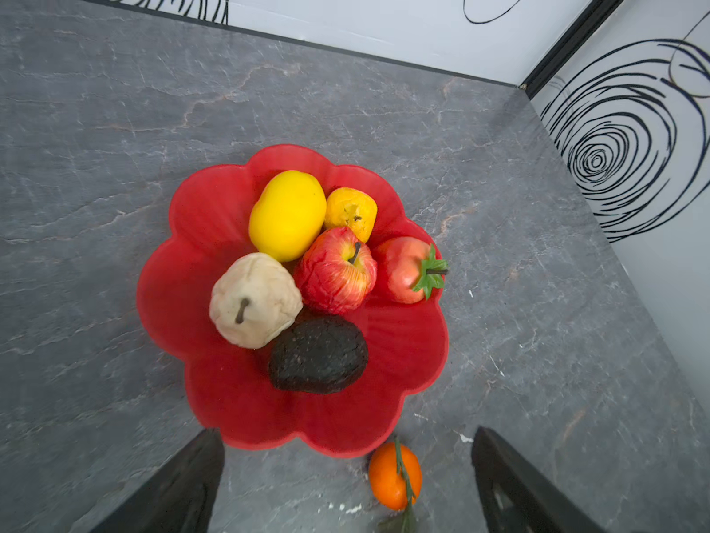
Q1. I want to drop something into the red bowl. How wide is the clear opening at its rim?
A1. 233mm

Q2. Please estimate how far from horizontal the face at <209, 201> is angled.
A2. 32°

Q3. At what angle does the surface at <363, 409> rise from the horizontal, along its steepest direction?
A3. 42°

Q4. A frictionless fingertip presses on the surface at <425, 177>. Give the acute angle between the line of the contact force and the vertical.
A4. 0°

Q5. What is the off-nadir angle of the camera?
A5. 32°

